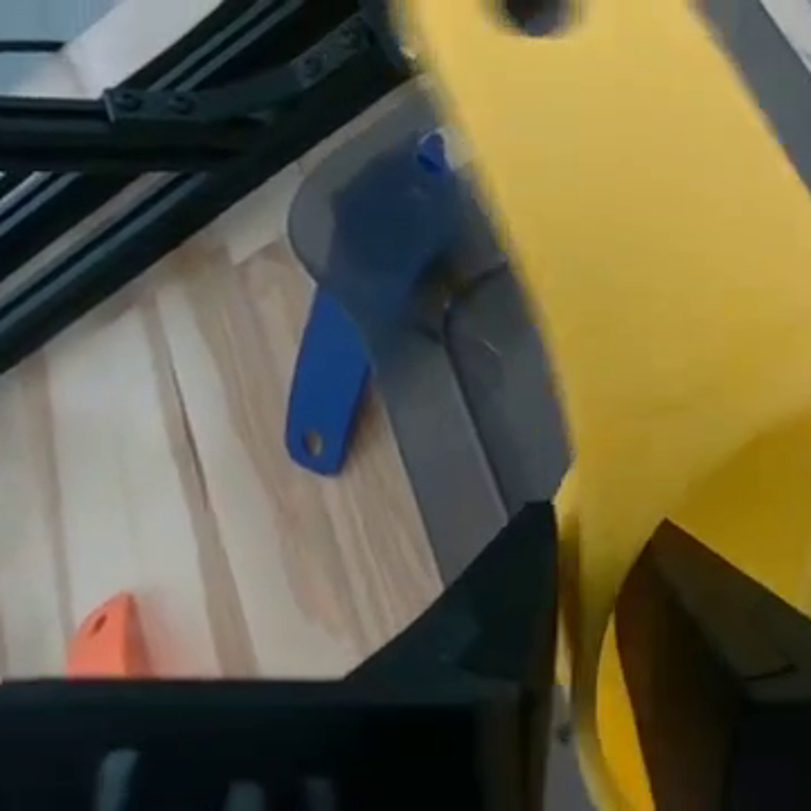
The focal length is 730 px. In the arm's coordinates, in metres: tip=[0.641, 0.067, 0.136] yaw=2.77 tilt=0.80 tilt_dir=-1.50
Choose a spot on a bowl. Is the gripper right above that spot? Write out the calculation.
Bowl: at (580, 530)
Where the gripper would land: (587, 528)
Offset right in the image: about 0.005 m
Offset up in the image: about -0.004 m
Image right, in the arm's axes = (cos(yaw), sin(yaw)) = (cos(2.77), sin(2.77)) = (-0.932, 0.363)
Image up, in the arm's axes = (-sin(yaw), cos(yaw)) = (-0.363, -0.932)
Move = offset right * image right + offset up * image up = 0.005 * (-0.932, 0.363) + (-0.004) * (-0.363, -0.932) = (-0.003, 0.006) m
Goal = tip + move = (0.641, 0.067) + (-0.003, 0.006) = (0.638, 0.073) m
Length of the move = sqrt((-0.003)^2 + 0.006^2) = 0.007 m
Lined up (within 0.02 m)? 0.007 < 0.02, so yes
